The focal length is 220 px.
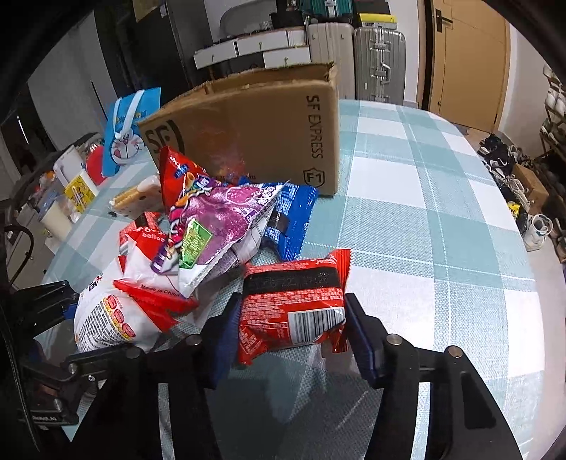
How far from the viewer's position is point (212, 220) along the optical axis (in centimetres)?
11.9

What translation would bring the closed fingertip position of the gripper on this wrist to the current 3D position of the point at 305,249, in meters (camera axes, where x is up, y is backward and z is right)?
(0.033, -0.031, 0.008)

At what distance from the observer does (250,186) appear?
0.470 feet

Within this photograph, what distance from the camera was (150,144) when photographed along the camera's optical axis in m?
0.176

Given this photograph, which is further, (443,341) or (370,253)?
(370,253)

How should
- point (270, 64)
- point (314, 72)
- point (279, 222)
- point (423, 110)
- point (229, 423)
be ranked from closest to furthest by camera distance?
point (229, 423)
point (279, 222)
point (314, 72)
point (423, 110)
point (270, 64)

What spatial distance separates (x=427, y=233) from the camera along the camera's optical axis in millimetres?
155

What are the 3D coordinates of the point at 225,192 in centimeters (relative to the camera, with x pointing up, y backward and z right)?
(3.5, -13.6, -4.5)

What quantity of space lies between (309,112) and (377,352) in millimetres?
143

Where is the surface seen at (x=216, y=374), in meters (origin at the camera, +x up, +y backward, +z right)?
(-0.047, -0.065, -0.028)

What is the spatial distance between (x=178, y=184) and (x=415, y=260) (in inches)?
7.45

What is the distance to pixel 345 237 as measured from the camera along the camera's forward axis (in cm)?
16.2

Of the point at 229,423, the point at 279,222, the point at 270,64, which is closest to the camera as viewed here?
the point at 229,423

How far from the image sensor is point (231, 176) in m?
0.194

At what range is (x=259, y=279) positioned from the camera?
11.9 centimetres

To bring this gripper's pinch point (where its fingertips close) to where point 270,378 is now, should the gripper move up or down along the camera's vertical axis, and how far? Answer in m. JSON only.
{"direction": "down", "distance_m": 0.041}

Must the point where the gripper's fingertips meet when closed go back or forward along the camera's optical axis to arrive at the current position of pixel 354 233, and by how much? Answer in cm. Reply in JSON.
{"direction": "forward", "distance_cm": 3.5}

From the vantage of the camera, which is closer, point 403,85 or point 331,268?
point 331,268

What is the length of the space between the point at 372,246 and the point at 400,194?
7.2 centimetres

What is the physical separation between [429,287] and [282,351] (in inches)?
4.22

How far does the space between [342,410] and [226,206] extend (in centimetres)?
13.8

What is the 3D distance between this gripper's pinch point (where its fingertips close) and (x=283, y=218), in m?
0.057

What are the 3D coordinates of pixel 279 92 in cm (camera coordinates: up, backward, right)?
(10.2, -11.9, -1.0)

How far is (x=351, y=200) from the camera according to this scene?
0.185 metres

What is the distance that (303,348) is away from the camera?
11.8 centimetres

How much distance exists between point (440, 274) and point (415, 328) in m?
0.047

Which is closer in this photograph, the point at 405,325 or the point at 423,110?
the point at 405,325
